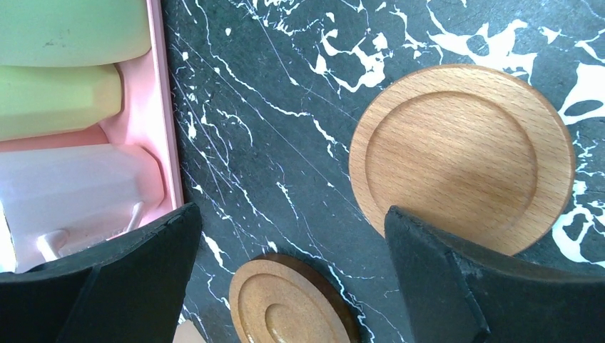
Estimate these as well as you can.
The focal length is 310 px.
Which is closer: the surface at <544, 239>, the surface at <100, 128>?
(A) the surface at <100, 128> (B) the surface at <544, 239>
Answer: B
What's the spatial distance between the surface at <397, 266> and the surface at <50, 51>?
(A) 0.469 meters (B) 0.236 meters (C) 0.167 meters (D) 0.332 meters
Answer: B
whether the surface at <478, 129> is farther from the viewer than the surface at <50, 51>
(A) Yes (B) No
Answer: B
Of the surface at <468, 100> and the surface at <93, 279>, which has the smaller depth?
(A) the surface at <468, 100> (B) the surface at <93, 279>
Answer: B
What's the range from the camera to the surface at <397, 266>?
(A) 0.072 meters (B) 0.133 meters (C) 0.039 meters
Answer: B
